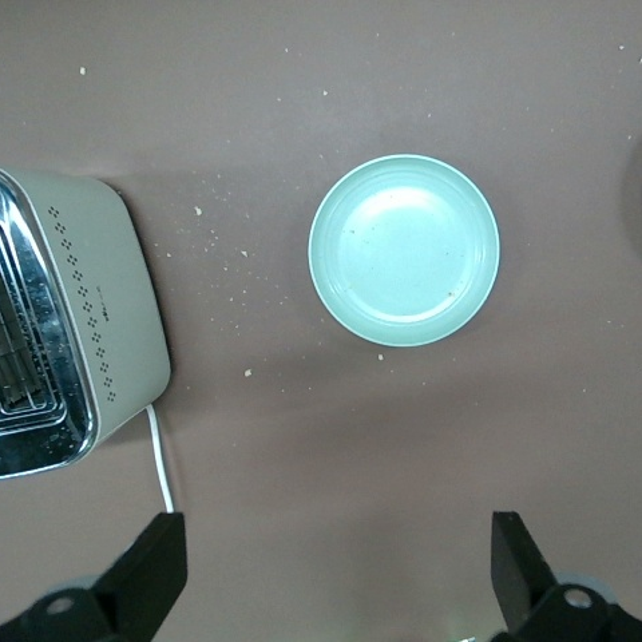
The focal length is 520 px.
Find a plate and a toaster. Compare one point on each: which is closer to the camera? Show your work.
Plate: pixel (403, 234), depth ≈ 55.3 cm
Toaster: pixel (55, 357), depth ≈ 39.9 cm
Comparison: 39.9 < 55.3
Answer: toaster
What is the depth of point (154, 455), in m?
0.608
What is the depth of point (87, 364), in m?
0.413
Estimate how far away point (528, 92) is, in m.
0.529
